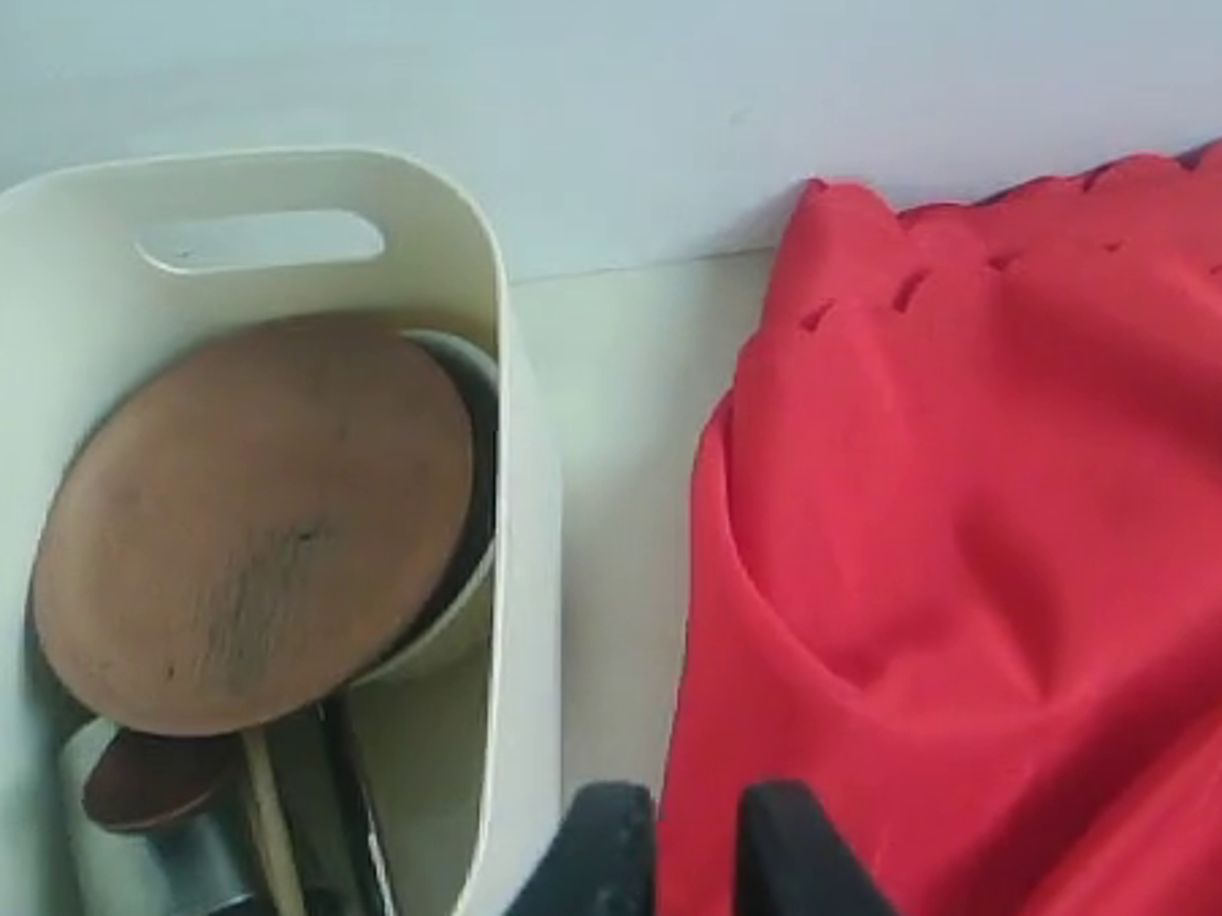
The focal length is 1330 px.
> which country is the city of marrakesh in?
marrakesh is in morocco.
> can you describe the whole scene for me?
on the left there's an off-white bin with a handle slot, holding a round brown disc and a few other things, some with long handles or sticks. on the right a bright red cloth with a scalloped edge lies in loose folds. the surface and the wall behind are pale, and two dark gripper fingers poke in from the bottom.
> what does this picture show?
a cream bin holding a round brown lid-like disc and some other items sits next to a rumpled red cloth, with dark gripper fingers at the bottom edge.
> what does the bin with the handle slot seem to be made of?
it looks like smooth plastic.
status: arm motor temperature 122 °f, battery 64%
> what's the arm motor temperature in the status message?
it's 122 °f.
> Looking at the picture, what's the actual width of the brown plate at (256, 521) (centimetres)?
14.9 centimetres
> How far apart, point to point, are the object at (364, 846) and the object at (472, 453) (centimetres)?
12.8 centimetres
